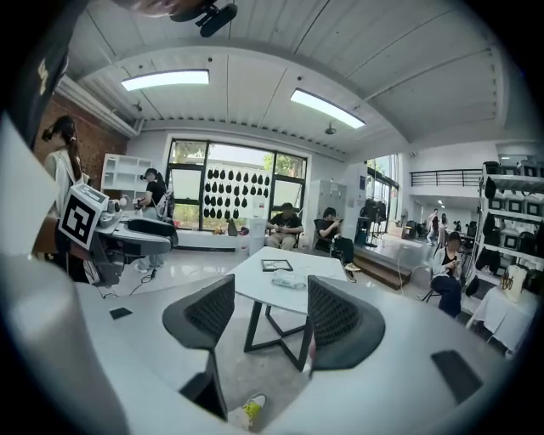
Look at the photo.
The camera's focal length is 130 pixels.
**Question:** Say which is more distant from the camera: the pack @ (289, 281) or the spot at (304, 117).
**Answer:** the spot at (304, 117)

**Question:** How far off is the spot at (176, 156) from the spot at (337, 134)?
**Answer:** 12.8 feet

